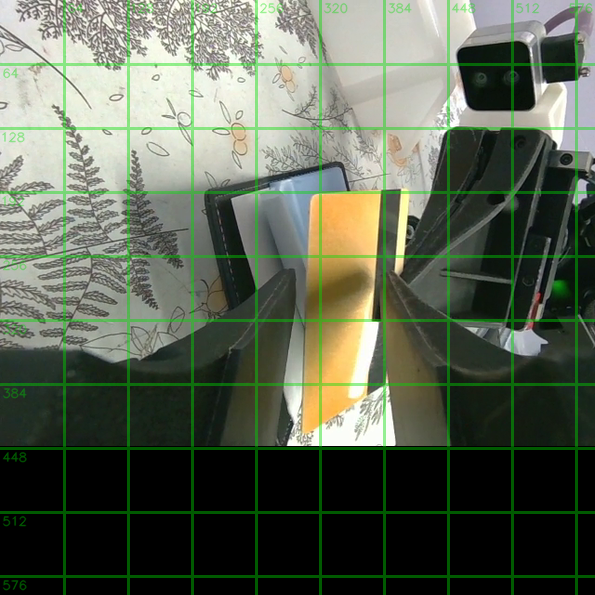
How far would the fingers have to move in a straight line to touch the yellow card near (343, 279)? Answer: About 0.012 m
